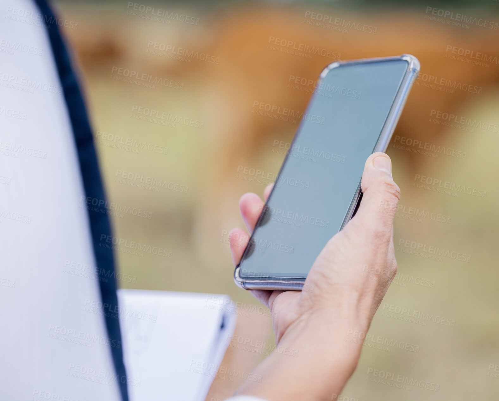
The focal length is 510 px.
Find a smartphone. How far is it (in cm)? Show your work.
Pixel: (326, 168)
Endpoints: (258, 287), (388, 58)
Apparent span = sqrt((388 - 258)^2 + (287 - 58)^2) = 263 px
Actual span ≈ 15.2 cm
Distance = focal length * actual span / apparent span = 510 * 15.2 / 263 = 29.5 cm
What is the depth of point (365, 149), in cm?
28.2
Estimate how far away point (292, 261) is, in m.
0.283
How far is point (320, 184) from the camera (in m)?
0.297
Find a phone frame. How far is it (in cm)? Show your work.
Pixel: (358, 196)
Endpoints: (258, 287), (409, 54)
Apparent span = sqrt((409 - 258)^2 + (287 - 54)^2) = 278 px
Actual span ≈ 15.2 cm
Distance = focal length * actual span / apparent span = 510 * 15.2 / 278 = 27.9 cm
